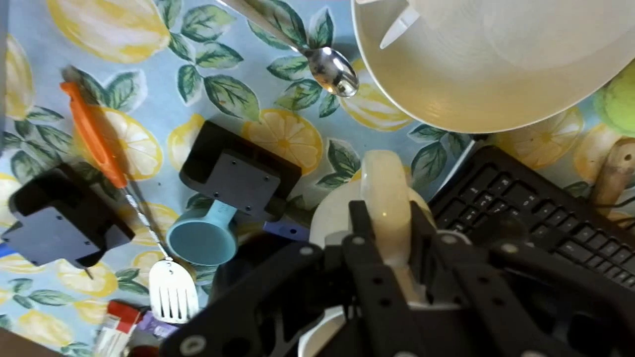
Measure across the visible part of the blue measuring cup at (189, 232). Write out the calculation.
Actual size ~ 6.5 cm
Endpoints: (166, 232), (232, 232)
Apparent size = 232 - 166 = 66 px
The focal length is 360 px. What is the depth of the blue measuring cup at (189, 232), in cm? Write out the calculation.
Distance from the camera = focal length * actual size / apparent size = 360 * 6.5 / 66 = 35.5 cm
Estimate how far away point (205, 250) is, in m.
0.380
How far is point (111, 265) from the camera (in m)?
0.442
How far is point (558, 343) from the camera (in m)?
0.074
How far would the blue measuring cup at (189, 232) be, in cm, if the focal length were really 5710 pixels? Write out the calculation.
Distance from the camera = focal length * actual size / apparent size = 5710 * 6.5 / 66 = 562.3 cm
